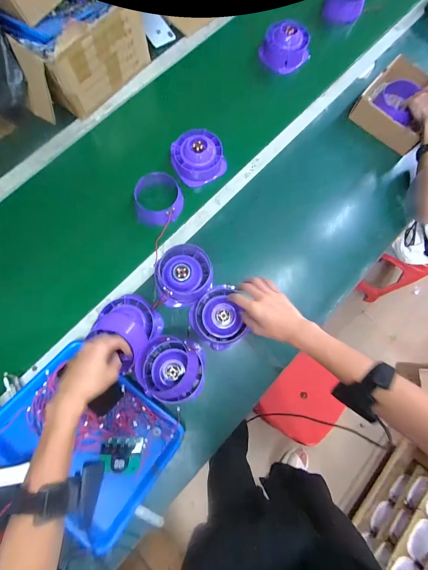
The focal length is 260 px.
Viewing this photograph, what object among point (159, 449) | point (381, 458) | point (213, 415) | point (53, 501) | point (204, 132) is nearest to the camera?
point (53, 501)

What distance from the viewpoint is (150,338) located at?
576 millimetres

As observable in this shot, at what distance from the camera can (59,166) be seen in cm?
75.5

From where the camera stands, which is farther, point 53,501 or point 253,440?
point 253,440

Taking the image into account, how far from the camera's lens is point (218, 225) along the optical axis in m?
0.712

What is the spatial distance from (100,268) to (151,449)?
68.3 centimetres

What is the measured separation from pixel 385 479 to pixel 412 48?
1576 millimetres

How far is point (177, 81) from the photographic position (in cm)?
84.9

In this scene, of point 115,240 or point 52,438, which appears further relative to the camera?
point 115,240

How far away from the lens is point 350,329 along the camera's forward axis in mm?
1429

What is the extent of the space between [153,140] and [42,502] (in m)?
0.989

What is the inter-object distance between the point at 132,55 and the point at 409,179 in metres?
0.833

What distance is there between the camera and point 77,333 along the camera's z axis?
622 millimetres

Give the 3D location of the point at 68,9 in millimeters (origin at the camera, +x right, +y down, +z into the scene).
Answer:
(-367, -695, 653)

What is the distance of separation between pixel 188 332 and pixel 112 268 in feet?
1.837

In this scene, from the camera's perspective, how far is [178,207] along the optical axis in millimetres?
675

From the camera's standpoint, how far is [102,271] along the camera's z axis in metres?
1.009

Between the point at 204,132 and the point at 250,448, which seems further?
the point at 250,448

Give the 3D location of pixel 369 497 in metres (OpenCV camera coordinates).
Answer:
(0.643, 0.880, 1.072)

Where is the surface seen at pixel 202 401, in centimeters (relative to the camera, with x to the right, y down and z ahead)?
(-2.8, 28.4, 62.8)

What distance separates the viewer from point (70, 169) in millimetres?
783

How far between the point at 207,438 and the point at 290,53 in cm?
108.4

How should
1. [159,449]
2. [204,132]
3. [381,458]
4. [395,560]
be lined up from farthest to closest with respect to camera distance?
[381,458] > [395,560] > [204,132] > [159,449]
